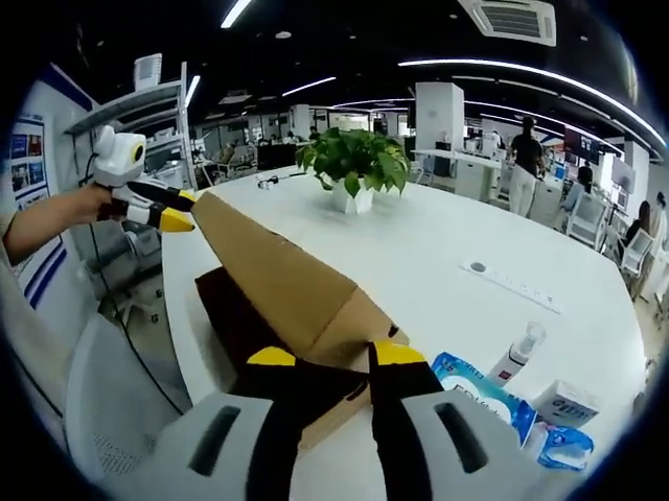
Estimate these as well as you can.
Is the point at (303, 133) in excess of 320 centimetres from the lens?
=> Yes.
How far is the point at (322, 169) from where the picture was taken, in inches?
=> 25.6
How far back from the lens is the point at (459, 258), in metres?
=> 0.481
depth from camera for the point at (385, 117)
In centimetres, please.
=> 553.0
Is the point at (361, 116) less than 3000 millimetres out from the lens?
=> No.
